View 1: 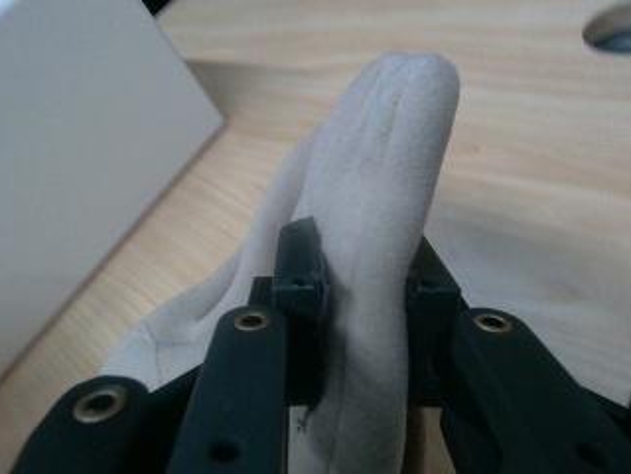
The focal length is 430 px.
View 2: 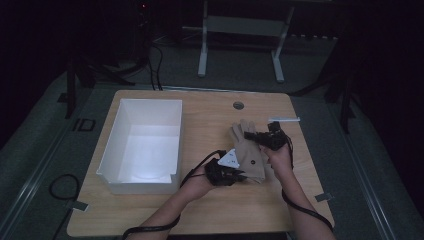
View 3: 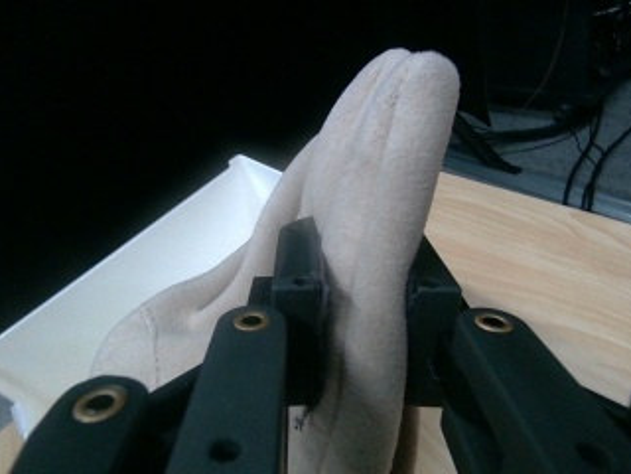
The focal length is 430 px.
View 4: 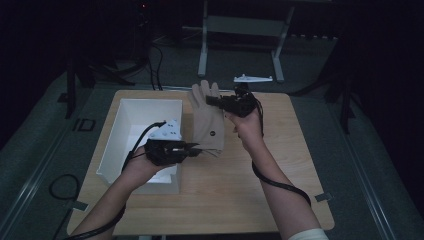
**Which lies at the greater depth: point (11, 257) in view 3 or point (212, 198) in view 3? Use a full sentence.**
When point (11, 257) in view 3 and point (212, 198) in view 3 are compared by camera distance, the farther is point (11, 257) in view 3.

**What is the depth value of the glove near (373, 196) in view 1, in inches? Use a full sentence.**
The distance between the lens and the glove near (373, 196) in view 1 is 3.3 inches.

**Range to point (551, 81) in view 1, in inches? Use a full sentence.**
The z-distance from the camera to point (551, 81) in view 1 is 9.2 inches.

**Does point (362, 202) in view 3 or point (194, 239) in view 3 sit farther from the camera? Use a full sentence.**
Checking point (362, 202) in view 3 against point (194, 239) in view 3, the farther from the camera turns out to be point (194, 239) in view 3.

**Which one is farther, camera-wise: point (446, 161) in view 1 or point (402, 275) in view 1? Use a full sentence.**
As for point (446, 161) in view 1 and point (402, 275) in view 1, the farther away is point (446, 161) in view 1.

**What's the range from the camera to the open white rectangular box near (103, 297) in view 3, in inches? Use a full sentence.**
The scene depth at the open white rectangular box near (103, 297) in view 3 is 14.7 inches.

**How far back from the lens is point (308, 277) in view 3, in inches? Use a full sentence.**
The distance from the camera to point (308, 277) in view 3 comes out to 3.1 inches.

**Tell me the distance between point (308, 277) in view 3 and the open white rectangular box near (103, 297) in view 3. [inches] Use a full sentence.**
Measured in 3D, the distance from point (308, 277) in view 3 to the open white rectangular box near (103, 297) in view 3 is 13.8 inches.

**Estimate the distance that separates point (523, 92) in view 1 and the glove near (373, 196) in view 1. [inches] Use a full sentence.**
The actual distance between point (523, 92) in view 1 and the glove near (373, 196) in view 1 is close to 7.8 inches.

